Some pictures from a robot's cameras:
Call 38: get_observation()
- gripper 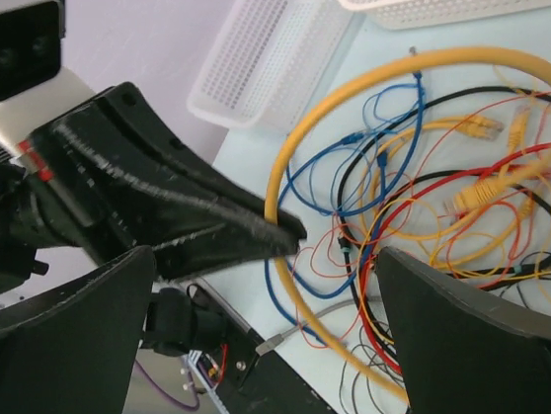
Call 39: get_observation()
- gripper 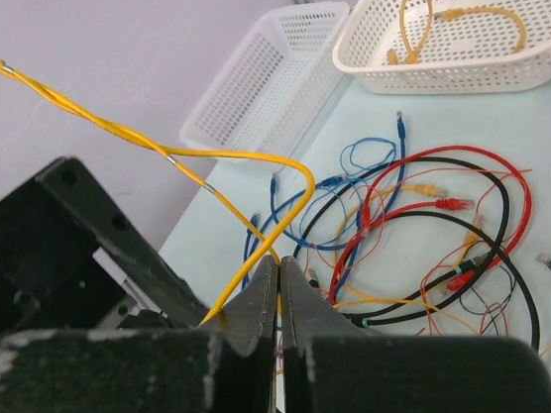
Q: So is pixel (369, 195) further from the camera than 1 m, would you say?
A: No.
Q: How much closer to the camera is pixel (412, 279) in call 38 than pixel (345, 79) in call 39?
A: 0.621 m.
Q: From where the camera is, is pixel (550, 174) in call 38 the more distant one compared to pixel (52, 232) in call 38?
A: Yes.
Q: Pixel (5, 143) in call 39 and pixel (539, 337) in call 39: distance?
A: 0.798 m.
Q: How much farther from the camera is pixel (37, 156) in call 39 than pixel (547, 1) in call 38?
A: 0.273 m.
